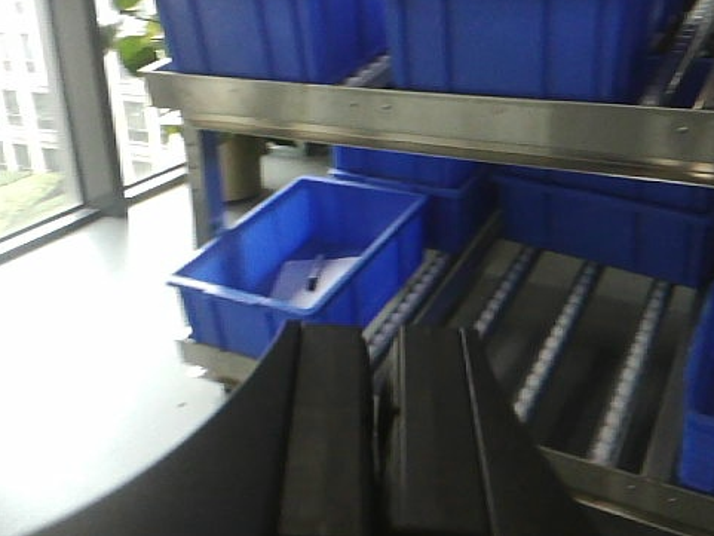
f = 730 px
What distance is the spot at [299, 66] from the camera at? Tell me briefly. It's roughly 1074 mm from the lens.
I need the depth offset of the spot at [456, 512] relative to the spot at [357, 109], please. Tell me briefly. About -950 mm.
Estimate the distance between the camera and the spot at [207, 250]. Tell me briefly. I'd estimate 1530 mm.
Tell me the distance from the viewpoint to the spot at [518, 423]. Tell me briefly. Roughly 90 mm from the viewpoint.
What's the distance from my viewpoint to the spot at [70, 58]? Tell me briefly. Its depth is about 2791 mm.
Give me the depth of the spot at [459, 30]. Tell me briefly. The spot at [459, 30] sits about 938 mm away.
